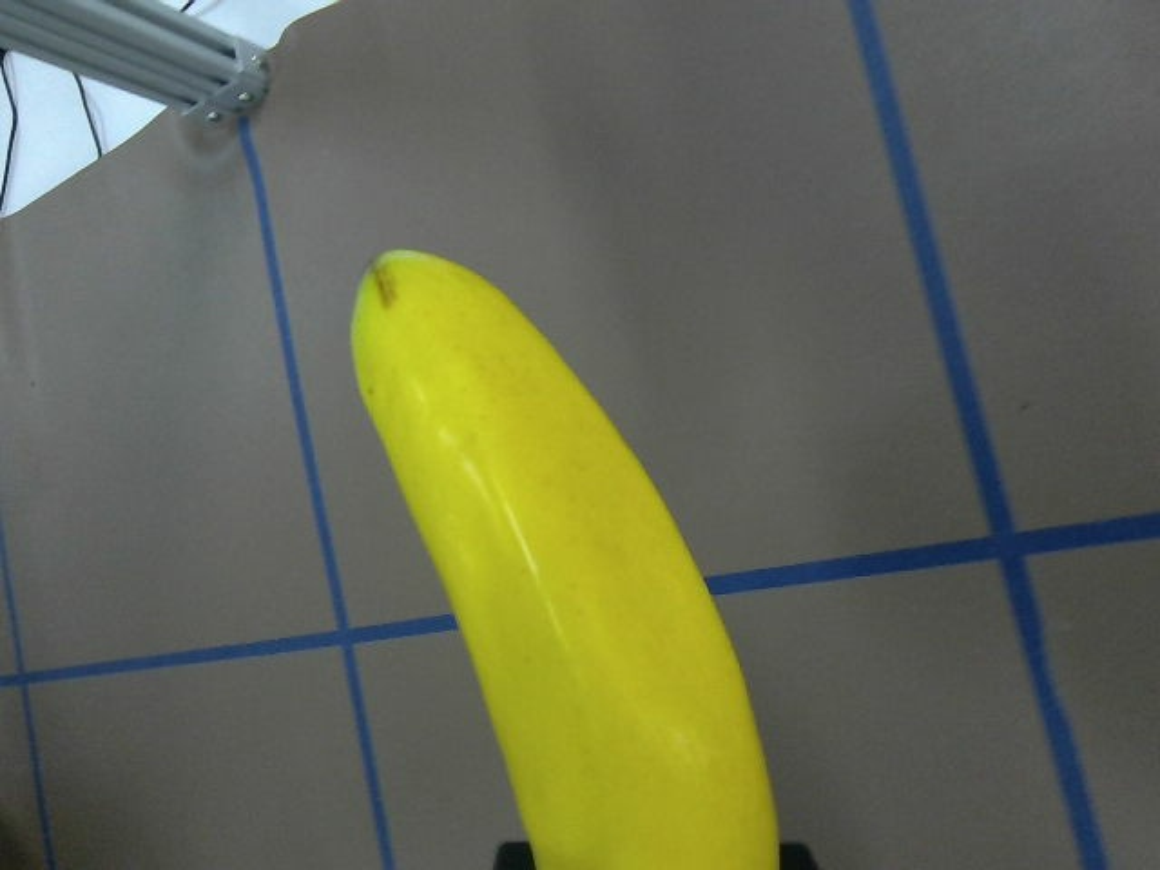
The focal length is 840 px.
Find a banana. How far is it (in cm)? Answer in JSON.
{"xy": [582, 602], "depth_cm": 13.5}
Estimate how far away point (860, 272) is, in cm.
38.5
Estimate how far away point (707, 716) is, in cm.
13.1
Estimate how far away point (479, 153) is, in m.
0.487
